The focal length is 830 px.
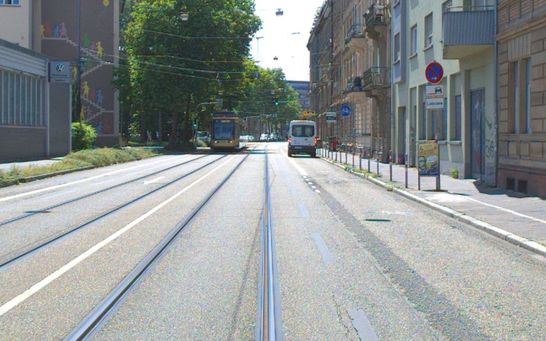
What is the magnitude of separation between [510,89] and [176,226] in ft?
41.3

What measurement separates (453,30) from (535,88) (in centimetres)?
421

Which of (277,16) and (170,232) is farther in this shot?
(277,16)

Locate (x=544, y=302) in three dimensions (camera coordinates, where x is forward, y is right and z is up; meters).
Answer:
(7.87, 2.56, -1.19)

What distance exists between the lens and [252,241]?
12.2m

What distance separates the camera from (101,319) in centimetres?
712

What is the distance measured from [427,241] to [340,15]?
2438 inches

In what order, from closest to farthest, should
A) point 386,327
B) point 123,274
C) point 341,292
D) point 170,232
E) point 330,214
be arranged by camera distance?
point 386,327 → point 341,292 → point 123,274 → point 170,232 → point 330,214

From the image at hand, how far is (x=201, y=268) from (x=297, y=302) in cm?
222

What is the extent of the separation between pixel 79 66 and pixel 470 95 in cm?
4096

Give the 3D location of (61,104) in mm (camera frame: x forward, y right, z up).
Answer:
(54541, -13823, 4143)

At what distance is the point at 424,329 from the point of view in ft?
22.1

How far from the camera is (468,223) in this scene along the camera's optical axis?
15.6m

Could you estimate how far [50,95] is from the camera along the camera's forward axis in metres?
51.4

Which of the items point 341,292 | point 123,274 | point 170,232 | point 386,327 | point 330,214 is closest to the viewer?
point 386,327

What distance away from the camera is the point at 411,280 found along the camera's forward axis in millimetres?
8973

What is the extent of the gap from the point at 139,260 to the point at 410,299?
3756 millimetres

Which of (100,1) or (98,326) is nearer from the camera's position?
(98,326)

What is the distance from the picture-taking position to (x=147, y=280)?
8.81 metres

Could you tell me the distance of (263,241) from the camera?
12297 millimetres

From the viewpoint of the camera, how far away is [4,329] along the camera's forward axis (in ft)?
21.7

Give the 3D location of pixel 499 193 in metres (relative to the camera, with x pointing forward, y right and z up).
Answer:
(21.68, 5.91, -0.58)

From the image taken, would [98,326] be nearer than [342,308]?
Yes
